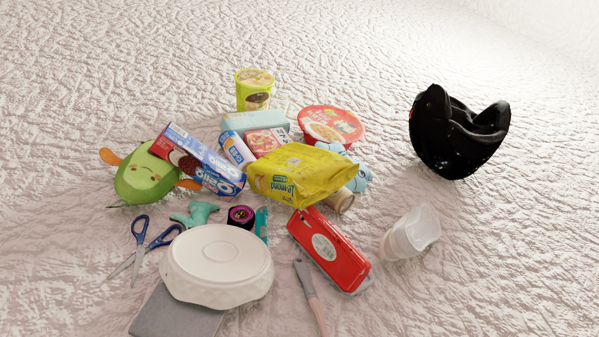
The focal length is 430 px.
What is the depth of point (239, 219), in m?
0.873
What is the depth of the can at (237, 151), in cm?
105.2
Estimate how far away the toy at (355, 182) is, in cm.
106.4
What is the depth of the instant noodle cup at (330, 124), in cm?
119.1
